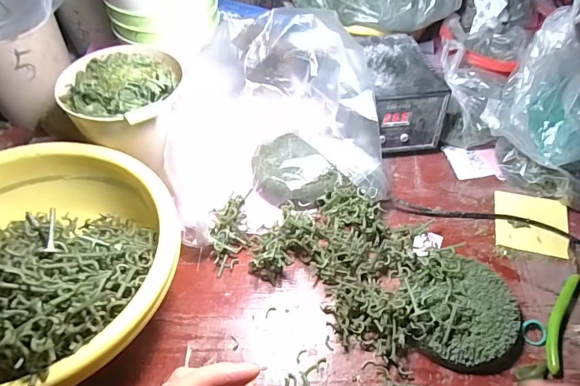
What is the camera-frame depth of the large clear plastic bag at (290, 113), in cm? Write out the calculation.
Edge pixels: (164, 152), (375, 96)
Actual size parallel to the image plane ≈ 23.1 cm
Apparent size = √((375 − 164)² + (152 − 96)²) = 218 px
Focal length ≈ 410 px
Depth = focal length × actual size / apparent size = 410 × 23.1 / 218 = 43.4 cm
